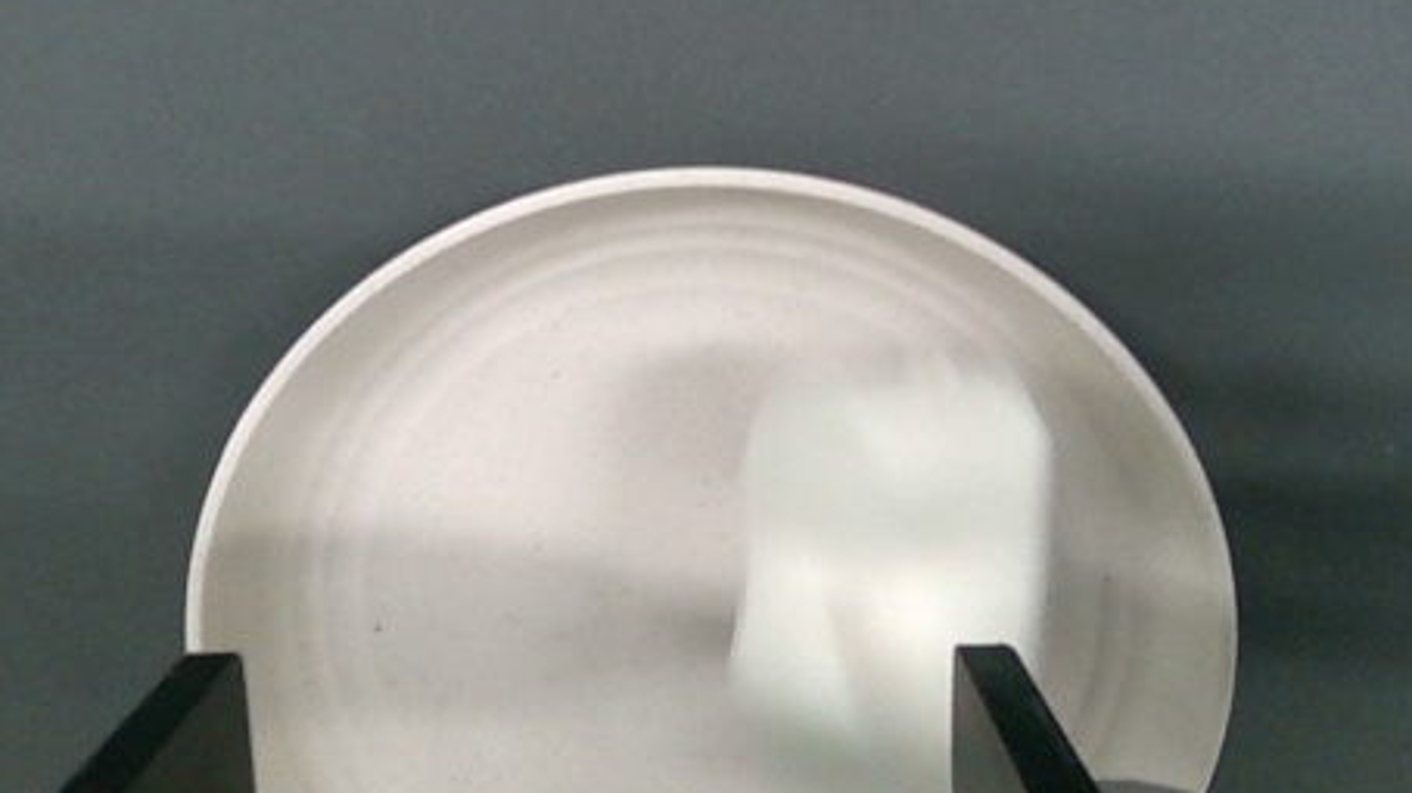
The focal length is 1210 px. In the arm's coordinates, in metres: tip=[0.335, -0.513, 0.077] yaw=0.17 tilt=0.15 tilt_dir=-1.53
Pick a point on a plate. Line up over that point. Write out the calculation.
Plate: at (468, 567)
Spot straight below the gripper: (637, 484)
Offset right in the picture ≈ -0.036 m
Offset up in the picture ≈ -0.018 m
Picture right, in the arm's axes = (cos(yaw), sin(yaw)) = (cos(0.17), sin(0.17)) = (0.986, 0.169)
Picture up, in the arm's axes = (-sin(yaw), cos(yaw)) = (-0.169, 0.986)
Move = offset right × picture right + offset up × picture up = -0.036 × (0.986, 0.169) + (-0.018) × (-0.169, 0.986) = (-0.032, -0.024) m
New position = tip + move = (0.335, -0.513) + (-0.032, -0.024) = (0.303, -0.537) m
Distance to move = √((-0.032)² + (-0.024)²) = 0.040 m
Lined up already (within 0.02 m)? 0.040 ≥ 0.02, so no
